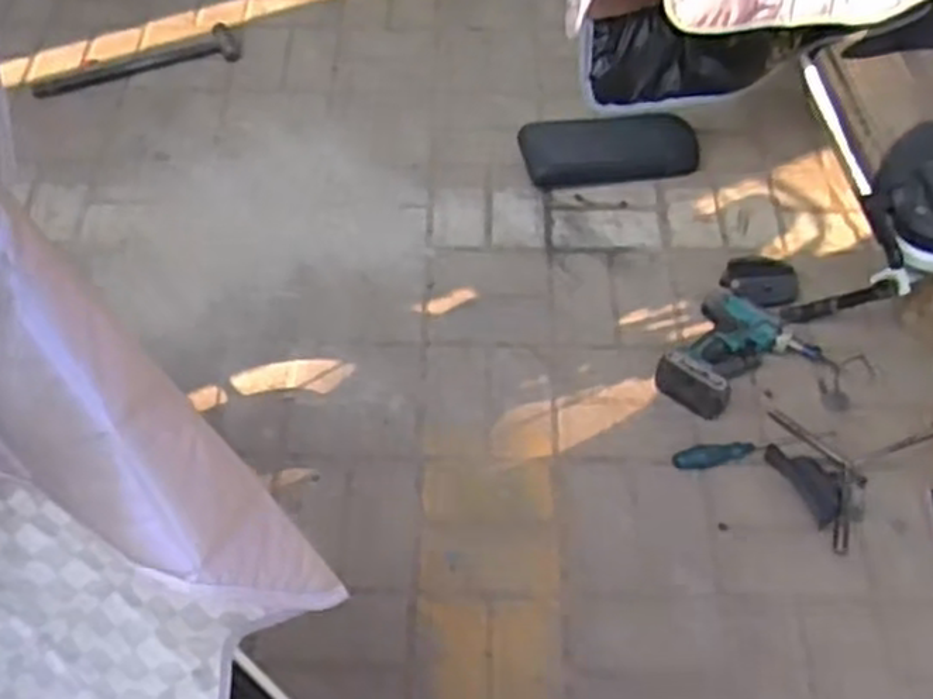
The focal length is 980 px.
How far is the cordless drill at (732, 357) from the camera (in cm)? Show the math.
Edges: (723, 289), (825, 365)
Real size ≈ 18.3 cm
Size in the image = √((825 - 723)² + (365 - 289)²) = 127 px
Distance = focal length × real size / size in the image = 980 × 18.3 / 127 = 141.2 cm
